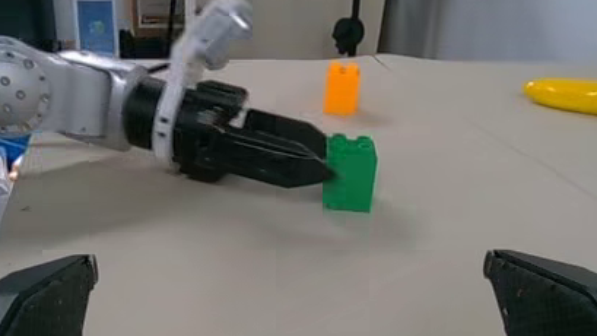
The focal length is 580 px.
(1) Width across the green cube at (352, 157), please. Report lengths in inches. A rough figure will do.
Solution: 1 inch
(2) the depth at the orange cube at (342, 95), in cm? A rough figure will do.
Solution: 54 centimeters
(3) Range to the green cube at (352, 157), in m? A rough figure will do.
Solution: 0.35 meters
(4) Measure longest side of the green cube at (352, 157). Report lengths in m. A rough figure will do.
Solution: 0.04 meters
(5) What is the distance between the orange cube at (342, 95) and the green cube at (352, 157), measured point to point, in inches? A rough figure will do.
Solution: 8 inches
